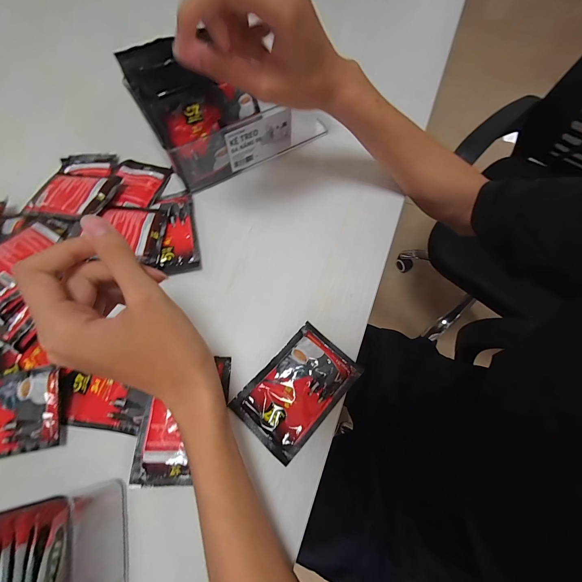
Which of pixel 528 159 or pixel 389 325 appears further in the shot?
pixel 389 325

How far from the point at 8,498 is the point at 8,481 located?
1.2 centimetres

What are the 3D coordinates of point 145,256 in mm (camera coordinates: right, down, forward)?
(-151, -36, 305)

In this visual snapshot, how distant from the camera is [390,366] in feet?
1.704

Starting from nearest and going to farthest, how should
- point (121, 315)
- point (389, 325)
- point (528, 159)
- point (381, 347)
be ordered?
1. point (121, 315)
2. point (381, 347)
3. point (528, 159)
4. point (389, 325)

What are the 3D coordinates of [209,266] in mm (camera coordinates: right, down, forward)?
(-87, -26, 313)

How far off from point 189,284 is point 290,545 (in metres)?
0.237

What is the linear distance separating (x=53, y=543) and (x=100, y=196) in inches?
11.66

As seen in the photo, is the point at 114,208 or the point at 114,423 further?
the point at 114,208

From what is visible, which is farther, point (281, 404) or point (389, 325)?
point (389, 325)

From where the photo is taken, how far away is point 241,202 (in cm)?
34.5

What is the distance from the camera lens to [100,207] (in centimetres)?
31.3

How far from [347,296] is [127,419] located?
228 mm

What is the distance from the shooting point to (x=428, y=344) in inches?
21.99

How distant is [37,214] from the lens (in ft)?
1.043

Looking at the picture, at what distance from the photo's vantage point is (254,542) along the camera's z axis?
18.0cm

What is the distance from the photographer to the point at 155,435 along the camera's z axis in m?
0.238

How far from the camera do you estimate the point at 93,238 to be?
0.182 m

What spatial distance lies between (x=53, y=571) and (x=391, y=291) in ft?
3.644

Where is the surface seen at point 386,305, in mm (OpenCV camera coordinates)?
(370, 54, 1142)

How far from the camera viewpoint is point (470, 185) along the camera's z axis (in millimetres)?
338

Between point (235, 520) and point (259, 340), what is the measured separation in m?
0.141

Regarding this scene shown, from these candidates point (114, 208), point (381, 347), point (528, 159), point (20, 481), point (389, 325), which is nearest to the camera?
point (20, 481)
